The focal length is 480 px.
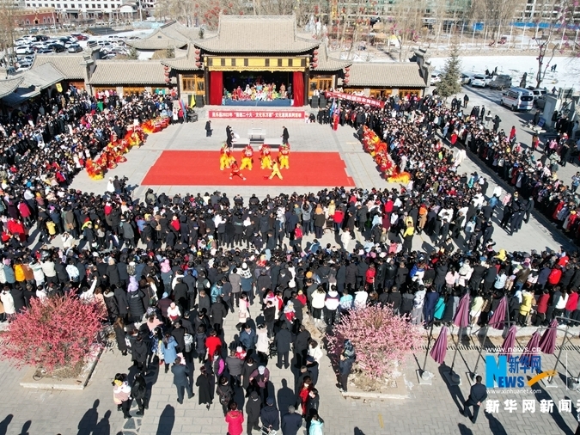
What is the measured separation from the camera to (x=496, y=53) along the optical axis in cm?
7335

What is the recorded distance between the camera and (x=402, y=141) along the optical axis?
24296 mm

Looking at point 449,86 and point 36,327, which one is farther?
point 449,86

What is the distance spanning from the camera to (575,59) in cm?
6714

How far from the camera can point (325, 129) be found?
32.0 m

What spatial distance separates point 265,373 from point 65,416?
4.26 m

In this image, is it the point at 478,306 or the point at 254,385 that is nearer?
the point at 254,385

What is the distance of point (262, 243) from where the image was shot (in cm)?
1553

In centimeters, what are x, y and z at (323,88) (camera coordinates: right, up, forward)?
(259, 1009, 3721)

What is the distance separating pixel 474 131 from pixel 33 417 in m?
24.9

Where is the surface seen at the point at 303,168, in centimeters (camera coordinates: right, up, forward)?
(69, 250, 2454)

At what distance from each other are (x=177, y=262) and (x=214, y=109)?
2364 centimetres

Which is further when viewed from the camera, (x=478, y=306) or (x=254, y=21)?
(x=254, y=21)

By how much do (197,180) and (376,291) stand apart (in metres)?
12.2

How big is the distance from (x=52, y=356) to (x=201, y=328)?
304cm

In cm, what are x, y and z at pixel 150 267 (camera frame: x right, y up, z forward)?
(-364, -131, 1232)

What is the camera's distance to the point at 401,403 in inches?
400

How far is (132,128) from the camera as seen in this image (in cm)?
2724

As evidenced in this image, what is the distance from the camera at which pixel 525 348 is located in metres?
11.6

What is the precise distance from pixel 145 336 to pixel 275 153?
17912 mm

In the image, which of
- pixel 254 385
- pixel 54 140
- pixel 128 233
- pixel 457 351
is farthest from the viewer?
pixel 54 140

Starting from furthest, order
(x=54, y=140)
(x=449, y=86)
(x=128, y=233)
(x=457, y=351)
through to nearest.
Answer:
(x=449, y=86) > (x=54, y=140) > (x=128, y=233) > (x=457, y=351)

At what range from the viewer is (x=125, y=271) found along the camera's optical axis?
12.6 metres
